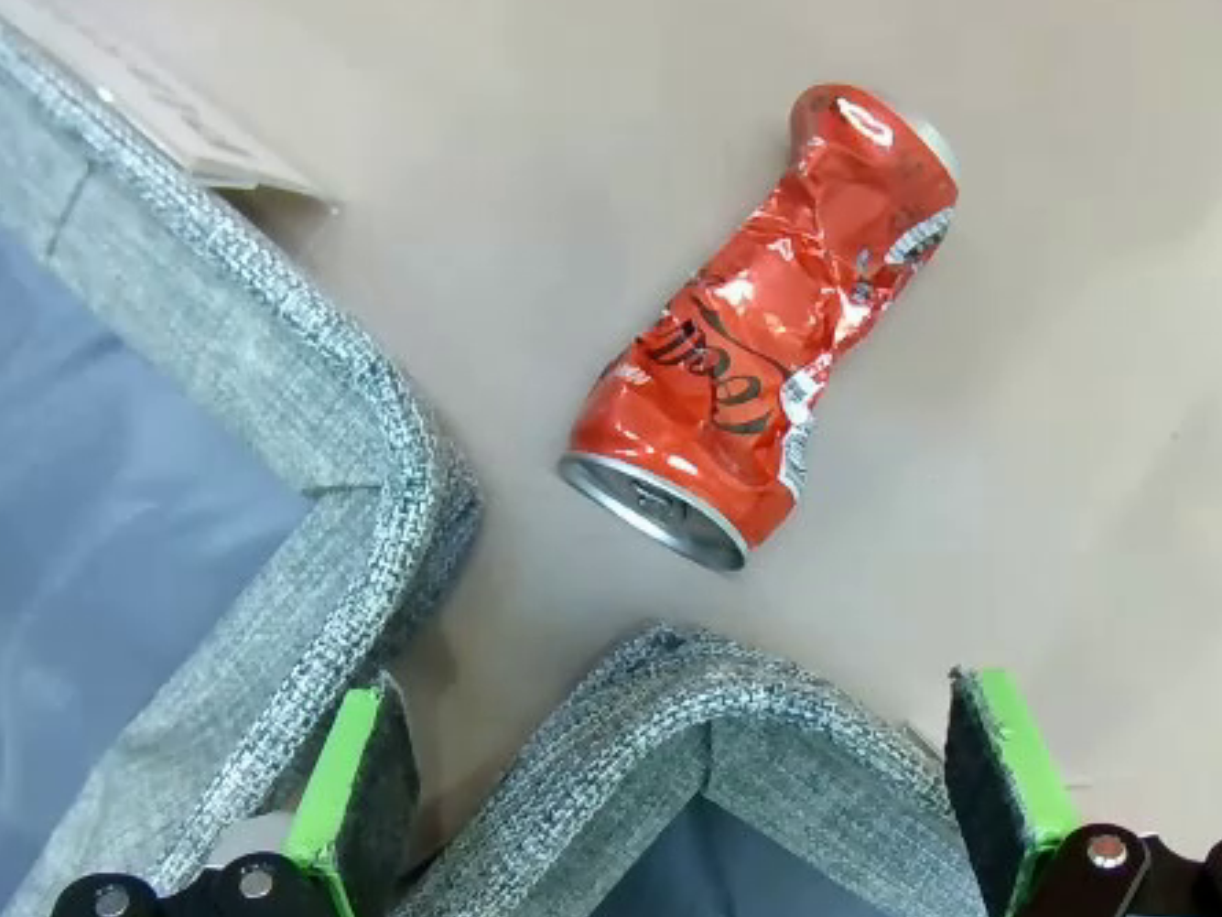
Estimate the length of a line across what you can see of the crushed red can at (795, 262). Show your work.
Real size: about 12.4 cm
Opposite edges: (647, 531), (883, 103)
Apparent size = sqrt((883 - 647)^2 + (531 - 103)^2) = 489 px
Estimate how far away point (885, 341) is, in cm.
27.8
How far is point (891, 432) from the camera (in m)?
0.275
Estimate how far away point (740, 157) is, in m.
0.279
